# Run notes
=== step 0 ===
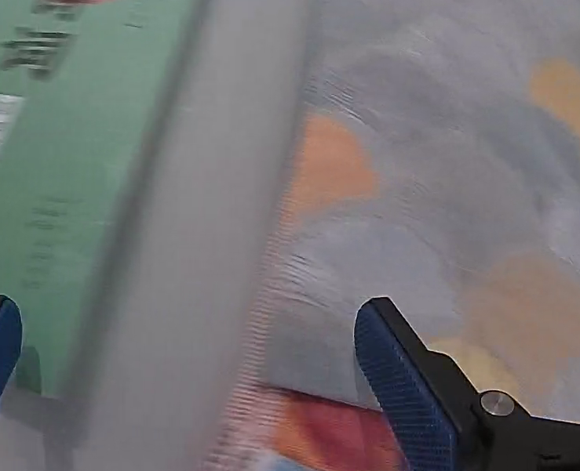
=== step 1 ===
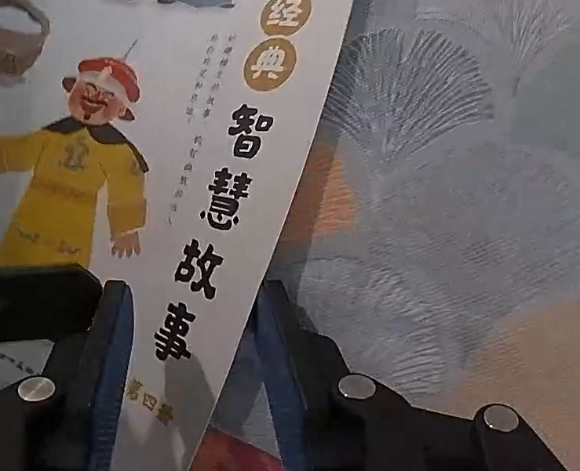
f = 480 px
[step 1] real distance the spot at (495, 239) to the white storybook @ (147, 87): 0.12 metres
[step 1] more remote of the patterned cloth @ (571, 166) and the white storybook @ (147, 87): the white storybook
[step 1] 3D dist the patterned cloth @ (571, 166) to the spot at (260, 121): 0.08 metres
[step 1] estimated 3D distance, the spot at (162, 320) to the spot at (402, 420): 0.08 metres
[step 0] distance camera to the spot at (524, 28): 0.20 metres
